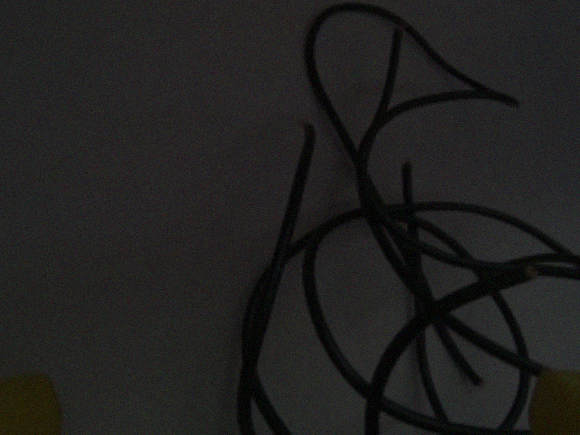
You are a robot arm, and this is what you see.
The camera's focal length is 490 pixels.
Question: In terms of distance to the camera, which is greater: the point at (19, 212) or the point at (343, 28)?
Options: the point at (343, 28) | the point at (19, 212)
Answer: the point at (343, 28)

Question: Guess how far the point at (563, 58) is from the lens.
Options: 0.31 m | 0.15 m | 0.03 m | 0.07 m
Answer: 0.31 m

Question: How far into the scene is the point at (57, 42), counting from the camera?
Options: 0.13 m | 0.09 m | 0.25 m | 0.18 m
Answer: 0.13 m

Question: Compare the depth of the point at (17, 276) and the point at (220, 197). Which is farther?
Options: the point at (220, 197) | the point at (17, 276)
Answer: the point at (220, 197)

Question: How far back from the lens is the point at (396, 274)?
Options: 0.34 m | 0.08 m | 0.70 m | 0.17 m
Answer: 0.17 m

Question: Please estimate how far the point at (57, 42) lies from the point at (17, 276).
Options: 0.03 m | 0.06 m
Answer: 0.06 m

